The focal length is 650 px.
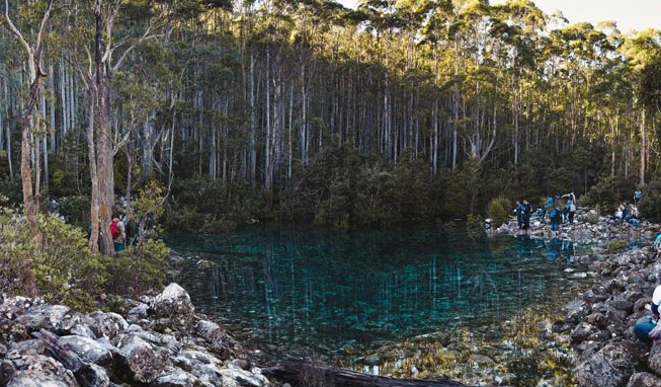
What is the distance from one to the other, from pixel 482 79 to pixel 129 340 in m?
51.8

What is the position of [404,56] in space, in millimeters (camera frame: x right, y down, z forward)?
(7055, -12737, 61939)

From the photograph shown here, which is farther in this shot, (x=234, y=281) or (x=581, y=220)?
(x=581, y=220)

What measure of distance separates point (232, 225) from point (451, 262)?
60.3ft

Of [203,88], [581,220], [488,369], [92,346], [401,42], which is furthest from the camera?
[401,42]

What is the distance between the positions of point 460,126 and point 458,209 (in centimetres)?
997

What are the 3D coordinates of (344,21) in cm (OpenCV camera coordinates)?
(135, -1394, 5505)

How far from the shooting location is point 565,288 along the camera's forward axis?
17249mm

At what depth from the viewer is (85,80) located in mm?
24141

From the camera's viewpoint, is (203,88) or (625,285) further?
(203,88)

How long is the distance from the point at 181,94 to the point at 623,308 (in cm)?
4016

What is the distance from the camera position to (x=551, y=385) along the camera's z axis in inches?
354

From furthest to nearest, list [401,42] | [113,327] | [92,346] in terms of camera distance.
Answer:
[401,42], [113,327], [92,346]

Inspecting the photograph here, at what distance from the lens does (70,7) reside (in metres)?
27.1

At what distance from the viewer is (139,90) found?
104 feet

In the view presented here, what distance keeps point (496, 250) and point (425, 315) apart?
13994mm

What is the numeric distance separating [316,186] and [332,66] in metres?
16.3

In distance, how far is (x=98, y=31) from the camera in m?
18.9

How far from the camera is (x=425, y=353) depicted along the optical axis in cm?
1116

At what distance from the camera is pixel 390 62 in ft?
200

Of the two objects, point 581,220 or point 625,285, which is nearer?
point 625,285

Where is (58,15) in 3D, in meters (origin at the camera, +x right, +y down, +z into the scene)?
(-11.20, -7.33, 29.62)

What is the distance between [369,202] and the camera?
43.6 meters
